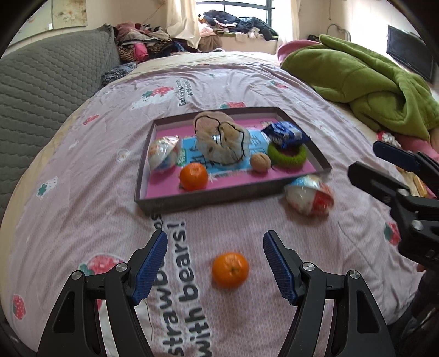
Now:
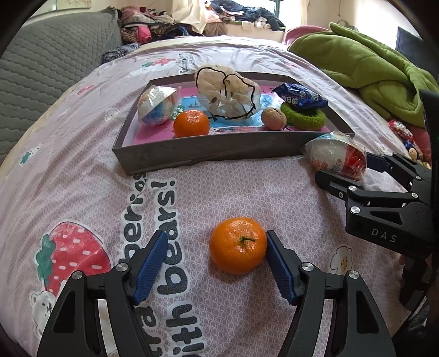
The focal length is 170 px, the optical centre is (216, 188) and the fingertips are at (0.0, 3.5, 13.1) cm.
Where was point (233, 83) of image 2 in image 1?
[226, 130]
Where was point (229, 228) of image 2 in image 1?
[224, 261]
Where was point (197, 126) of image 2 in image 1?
[199, 181]
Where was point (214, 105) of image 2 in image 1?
[211, 153]
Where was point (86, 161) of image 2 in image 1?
[108, 201]
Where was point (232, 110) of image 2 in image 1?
[226, 157]
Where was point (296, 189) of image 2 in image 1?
[274, 226]
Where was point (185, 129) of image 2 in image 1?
[190, 183]
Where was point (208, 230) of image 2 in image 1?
[210, 260]
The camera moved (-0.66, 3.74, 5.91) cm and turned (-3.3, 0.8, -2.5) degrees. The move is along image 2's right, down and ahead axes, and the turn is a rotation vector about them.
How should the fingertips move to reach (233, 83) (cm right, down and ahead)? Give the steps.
Same point in image 1: (226, 130)
Lens distortion: too large to triangulate
Depth by eye: about 20.9 cm
Right of the camera: about 2.4 cm
Down from the camera: about -15.0 cm
Offset = (right, down, depth) - fingertips = (2.4, -15.0, 20.9) - (0.0, 3.5, 13.1) = (2.4, -18.5, 7.8) cm
Between the fingers? no
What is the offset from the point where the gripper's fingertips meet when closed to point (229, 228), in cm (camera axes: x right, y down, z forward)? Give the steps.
Same point in image 1: (224, 261)
Lens distortion: too large to triangulate
Depth by eye: about 10.2 cm
Right of the camera = (x - centre x) * depth / focal length = (229 - 216) * 10.2 / 170 = 0.8 cm
Down from the camera = (y - centre y) * depth / focal length = (228 - 188) * 10.2 / 170 = 2.4 cm
Offset = (right, down, depth) - fingertips = (0.8, 2.4, 10.2) - (0.0, 3.5, 13.1) = (0.8, -1.1, -2.9) cm
Between the fingers? maybe
